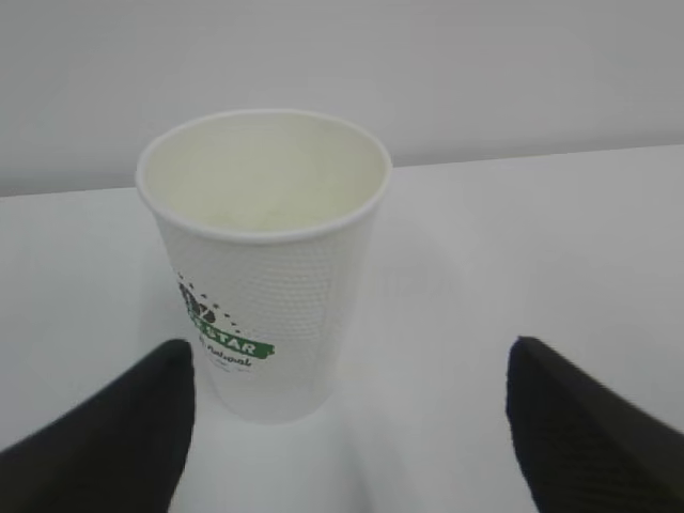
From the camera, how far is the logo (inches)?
7.5 inches

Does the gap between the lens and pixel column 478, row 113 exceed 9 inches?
yes

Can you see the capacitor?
no

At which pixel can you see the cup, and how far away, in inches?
column 267, row 277, 6.4 inches

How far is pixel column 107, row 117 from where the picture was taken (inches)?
14.4 inches

